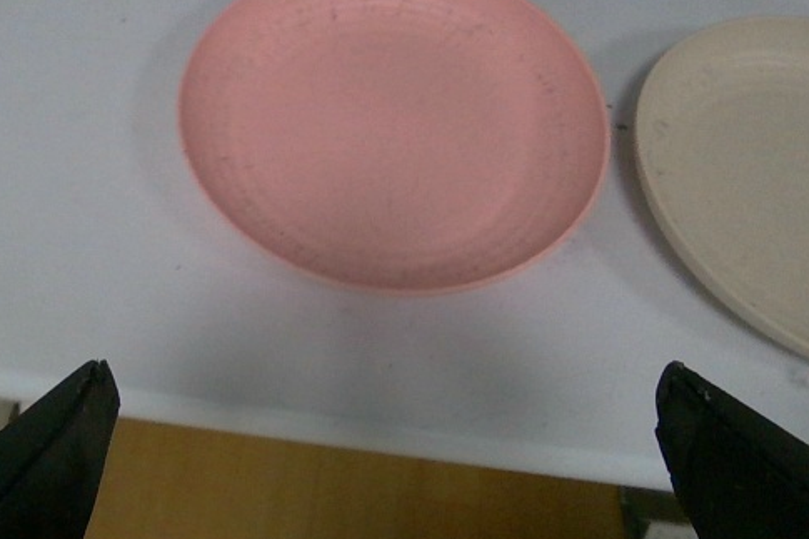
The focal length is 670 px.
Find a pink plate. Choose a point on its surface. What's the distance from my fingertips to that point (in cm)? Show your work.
Where the fingertips would meet: pixel (369, 367), depth ≈ 10.2 cm
Pink plate: pixel (391, 120), depth ≈ 38.2 cm
Forward = object depth − fingertip depth = 38.2 − 10.2 = 28.0 cm
Right of the fingertips ≈ 3.7 cm
Down from the fingertips ≈ -8.2 cm
Straight-line distance = √(forward² + right² + down²) = √(28.0² + 3.7² + (-8.2)²) = 29.4 cm
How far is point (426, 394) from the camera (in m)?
0.301
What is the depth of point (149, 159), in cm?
36.6
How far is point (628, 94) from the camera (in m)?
0.400
